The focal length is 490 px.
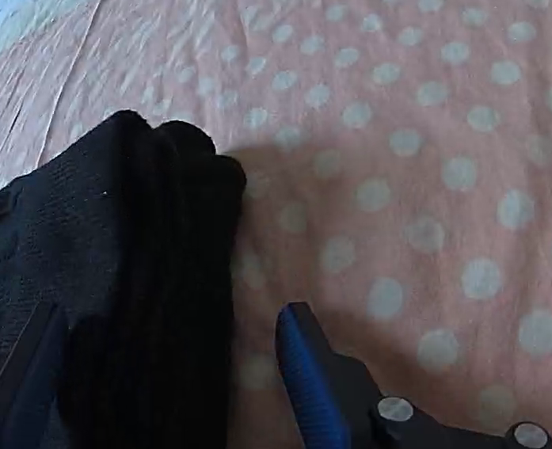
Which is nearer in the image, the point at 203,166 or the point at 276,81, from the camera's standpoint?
the point at 203,166

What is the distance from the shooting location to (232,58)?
0.671ft

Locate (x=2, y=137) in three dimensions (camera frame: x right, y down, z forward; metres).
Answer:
(-0.187, -0.059, 0.295)

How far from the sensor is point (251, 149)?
6.67 inches

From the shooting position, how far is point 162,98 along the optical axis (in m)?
0.217

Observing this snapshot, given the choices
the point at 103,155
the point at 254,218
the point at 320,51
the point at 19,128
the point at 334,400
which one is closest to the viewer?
the point at 334,400

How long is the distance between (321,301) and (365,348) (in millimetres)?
19

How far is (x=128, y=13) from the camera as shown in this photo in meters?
0.293

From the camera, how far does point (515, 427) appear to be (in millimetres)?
75

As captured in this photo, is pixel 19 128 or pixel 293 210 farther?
pixel 19 128

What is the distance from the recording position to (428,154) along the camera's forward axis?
135mm

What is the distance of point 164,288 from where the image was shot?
0.399 ft

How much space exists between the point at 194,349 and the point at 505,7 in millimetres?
151

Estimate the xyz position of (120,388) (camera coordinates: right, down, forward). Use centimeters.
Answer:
(-3.6, 4.1, 11.0)

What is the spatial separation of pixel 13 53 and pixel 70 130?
0.183m

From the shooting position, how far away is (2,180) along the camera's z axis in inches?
10.39

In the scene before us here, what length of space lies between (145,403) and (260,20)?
0.172 meters

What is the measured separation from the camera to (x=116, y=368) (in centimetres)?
11.1

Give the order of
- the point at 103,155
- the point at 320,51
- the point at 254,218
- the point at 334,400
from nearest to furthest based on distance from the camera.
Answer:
the point at 334,400, the point at 103,155, the point at 254,218, the point at 320,51

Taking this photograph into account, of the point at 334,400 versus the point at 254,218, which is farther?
the point at 254,218

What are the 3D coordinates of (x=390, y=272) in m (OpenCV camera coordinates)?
(0.030, 0.012, 0.125)

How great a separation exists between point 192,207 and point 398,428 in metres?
0.085

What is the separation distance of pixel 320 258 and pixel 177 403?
2.14 inches
